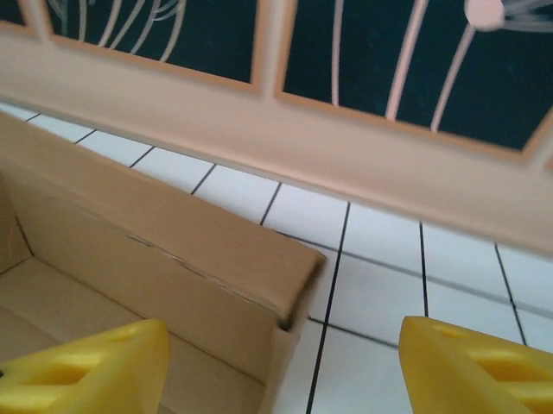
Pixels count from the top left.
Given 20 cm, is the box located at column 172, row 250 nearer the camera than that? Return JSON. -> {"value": true}
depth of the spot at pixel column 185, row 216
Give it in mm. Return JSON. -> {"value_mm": 182}
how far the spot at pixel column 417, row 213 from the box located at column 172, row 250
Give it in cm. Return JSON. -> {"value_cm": 40.7}
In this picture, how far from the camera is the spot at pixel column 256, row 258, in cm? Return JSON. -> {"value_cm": 16.7}
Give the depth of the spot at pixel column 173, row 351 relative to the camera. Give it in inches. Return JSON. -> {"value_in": 11.3}
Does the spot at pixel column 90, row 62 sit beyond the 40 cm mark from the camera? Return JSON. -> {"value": true}
